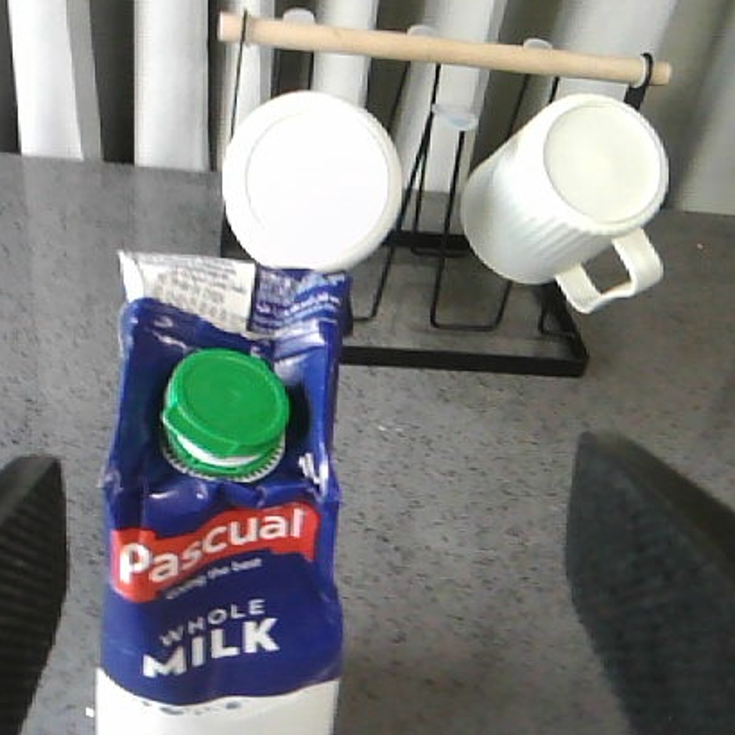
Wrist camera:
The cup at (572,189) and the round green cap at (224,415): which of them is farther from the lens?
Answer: The cup.
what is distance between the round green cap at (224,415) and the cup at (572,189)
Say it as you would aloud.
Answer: Two hundred seventy-six millimetres.
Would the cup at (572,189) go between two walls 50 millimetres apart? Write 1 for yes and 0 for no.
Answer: 0
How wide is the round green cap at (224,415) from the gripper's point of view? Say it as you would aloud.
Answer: Thirty millimetres.
